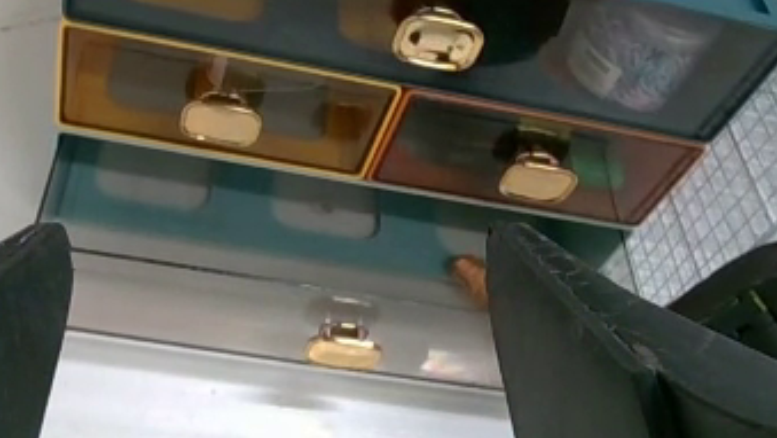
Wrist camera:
### If a wiper moved rightward across the whole photo, which would it pass later, the gold knob near (434, 37) or the brass knob near (221, 118)?
Options: the gold knob | the brass knob
the gold knob

### Sorting detections by x descending, would the brass knob near (221, 118) come after or before an object sitting exactly at the image centre?
Options: after | before
after

